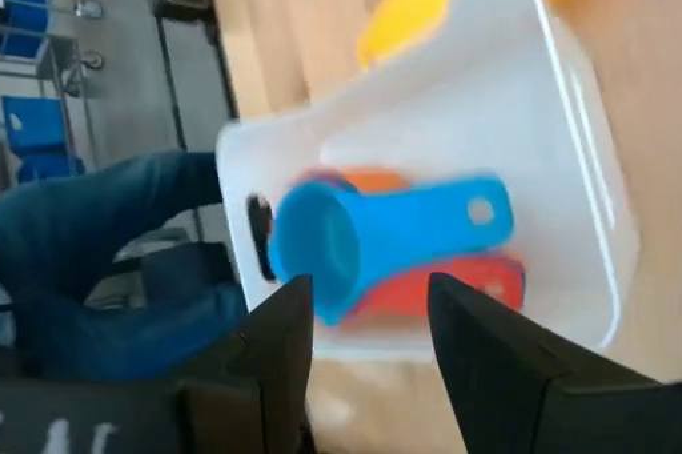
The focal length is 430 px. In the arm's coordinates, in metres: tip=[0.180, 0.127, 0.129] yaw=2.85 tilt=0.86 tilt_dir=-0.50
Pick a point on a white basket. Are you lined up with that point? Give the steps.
White basket: pixel (480, 103)
Spot straight below the gripper: (564, 221)
Offset right in the image ≈ -0.045 m
Offset up in the image ≈ 0.052 m
Image right, in the arm's axes = (cos(yaw), sin(yaw)) = (cos(2.85), sin(2.85)) = (-0.958, 0.287)
Image up, in the arm's axes = (-sin(yaw), cos(yaw)) = (-0.287, -0.958)
Move = offset right * image right + offset up * image up = -0.045 * (-0.958, 0.287) + 0.052 * (-0.287, -0.958) = (0.028, -0.063) m
Goal = tip + move = (0.180, 0.127) + (0.028, -0.063) = (0.208, 0.064) m
Distance to move = sqrt(0.028^2 + (-0.063)^2) = 0.069 m
Lined up (within 0.02 m)? 0.069 >= 0.02, so no
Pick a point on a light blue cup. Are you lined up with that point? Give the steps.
Light blue cup: pixel (353, 238)
Spot straight below the gripper: (564, 221)
Offset right in the image ≈ -0.073 m
Offset up in the image ≈ -0.013 m
Image right, in the arm's axes = (cos(yaw), sin(yaw)) = (cos(2.85), sin(2.85)) = (-0.958, 0.287)
Image up, in the arm's axes = (-sin(yaw), cos(yaw)) = (-0.287, -0.958)
Move = offset right * image right + offset up * image up = -0.073 * (-0.958, 0.287) + (-0.013) * (-0.287, -0.958) = (0.074, -0.008) m
Goal = tip + move = (0.180, 0.127) + (0.074, -0.008) = (0.254, 0.119) m
Distance to move = sqrt(0.074^2 + (-0.008)^2) = 0.074 m
Lined up (within 0.02 m)? 0.074 >= 0.02, so no
